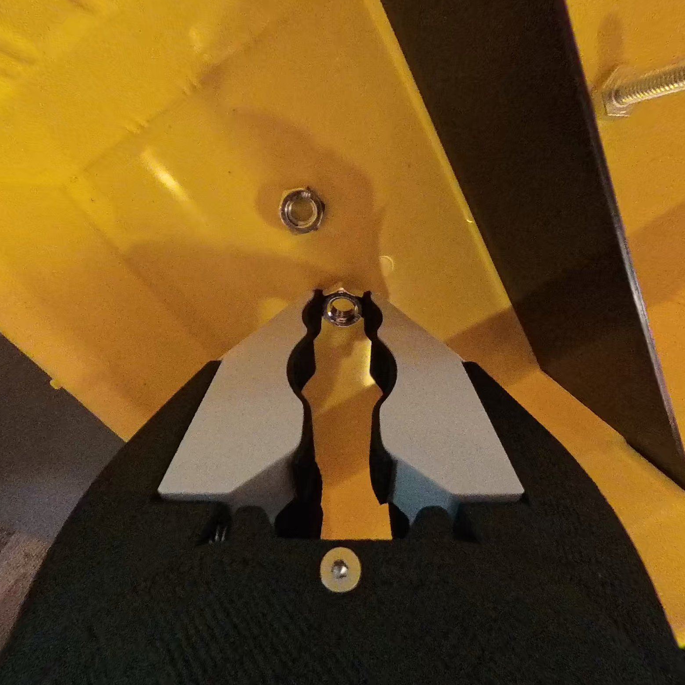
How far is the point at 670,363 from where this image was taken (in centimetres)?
15.3

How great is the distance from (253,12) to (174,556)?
13.8 centimetres

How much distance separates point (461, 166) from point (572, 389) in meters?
0.110

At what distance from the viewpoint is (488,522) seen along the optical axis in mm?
61

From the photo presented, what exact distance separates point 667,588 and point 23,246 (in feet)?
0.723

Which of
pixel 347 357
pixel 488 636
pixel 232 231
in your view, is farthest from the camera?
pixel 347 357

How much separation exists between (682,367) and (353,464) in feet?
0.509

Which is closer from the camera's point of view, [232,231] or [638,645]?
[638,645]

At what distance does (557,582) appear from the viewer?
0.054 meters

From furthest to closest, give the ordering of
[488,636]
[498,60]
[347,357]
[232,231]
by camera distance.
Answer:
[347,357]
[232,231]
[498,60]
[488,636]

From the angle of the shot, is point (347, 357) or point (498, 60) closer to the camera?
point (498, 60)

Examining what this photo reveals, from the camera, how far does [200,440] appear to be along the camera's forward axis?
7.5 centimetres

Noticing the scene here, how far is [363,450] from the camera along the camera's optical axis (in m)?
0.191

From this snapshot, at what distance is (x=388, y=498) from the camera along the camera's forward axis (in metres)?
0.078

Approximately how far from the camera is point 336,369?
0.174m

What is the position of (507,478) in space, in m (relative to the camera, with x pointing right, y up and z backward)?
(0.031, -0.025, -0.068)

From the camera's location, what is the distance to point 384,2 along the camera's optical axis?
112 millimetres

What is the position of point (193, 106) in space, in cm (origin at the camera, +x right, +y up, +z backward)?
(-5.3, 8.5, -12.2)

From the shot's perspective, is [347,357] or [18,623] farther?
[347,357]

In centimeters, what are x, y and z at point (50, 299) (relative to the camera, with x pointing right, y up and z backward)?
(-8.7, 1.3, -10.5)

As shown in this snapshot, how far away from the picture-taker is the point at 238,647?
45mm

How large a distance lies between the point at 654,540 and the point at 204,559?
0.476ft

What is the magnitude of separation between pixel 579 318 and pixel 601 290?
2.3 centimetres
